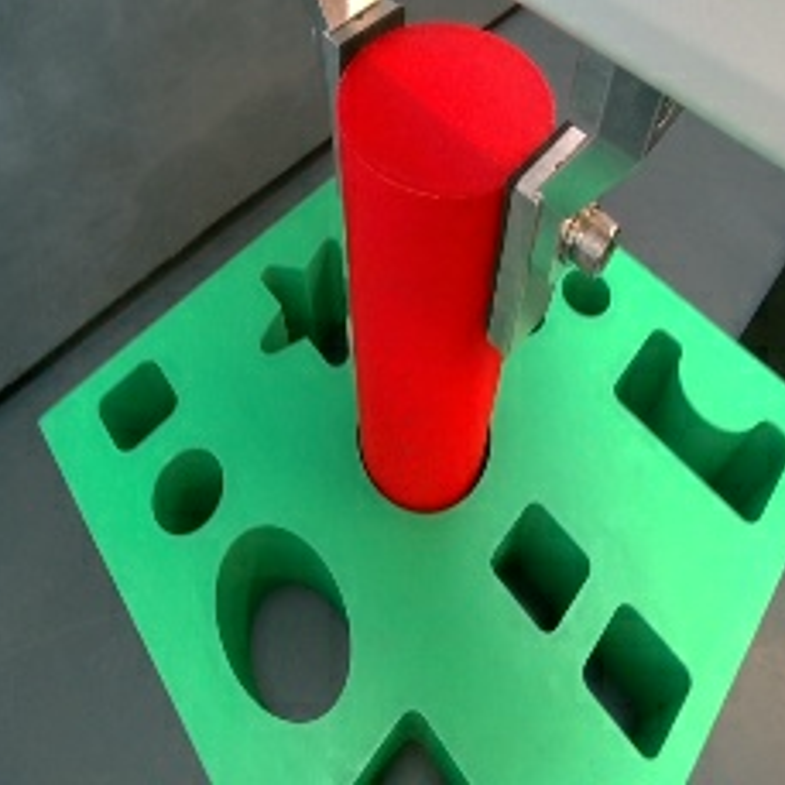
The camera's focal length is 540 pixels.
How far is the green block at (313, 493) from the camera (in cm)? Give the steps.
Real size: about 26.8 cm
Opposite edges: (47, 432), (765, 599)
Size in the image = sqrt((765 - 47)^2 + (599 - 432)^2) = 737 px
Distance from the camera = focal length * real size / size in the image = 540 * 26.8 / 737 = 19.6 cm
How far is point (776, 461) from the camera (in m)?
0.21
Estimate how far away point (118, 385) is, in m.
0.22
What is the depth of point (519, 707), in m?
0.17
